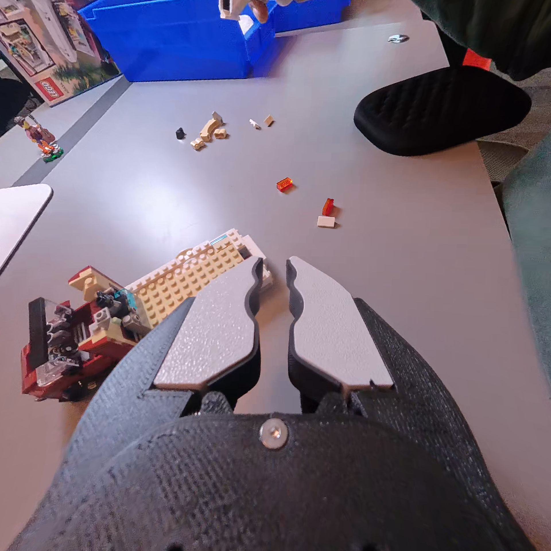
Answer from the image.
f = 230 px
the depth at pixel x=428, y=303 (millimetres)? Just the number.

177

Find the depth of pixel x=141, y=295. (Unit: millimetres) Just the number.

191

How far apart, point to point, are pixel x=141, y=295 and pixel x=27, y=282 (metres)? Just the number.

0.156

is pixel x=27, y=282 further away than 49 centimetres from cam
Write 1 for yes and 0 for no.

0

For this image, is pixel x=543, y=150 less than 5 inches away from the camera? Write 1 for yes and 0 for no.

0

